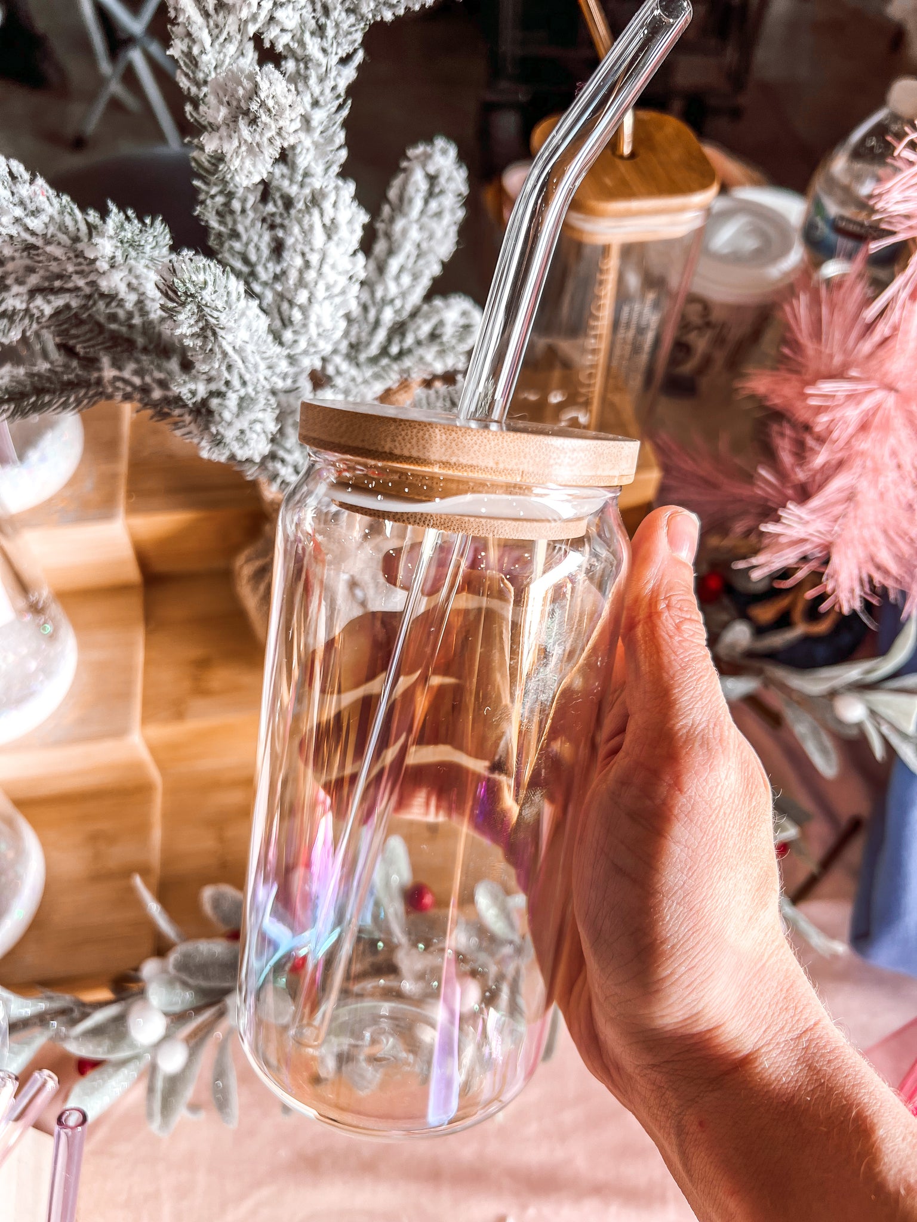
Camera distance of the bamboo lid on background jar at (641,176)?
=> 55.6 cm.
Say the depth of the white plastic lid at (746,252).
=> 67.5 cm.
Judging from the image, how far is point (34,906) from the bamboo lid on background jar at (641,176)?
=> 48.8 cm.
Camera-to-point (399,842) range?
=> 53.5 cm.
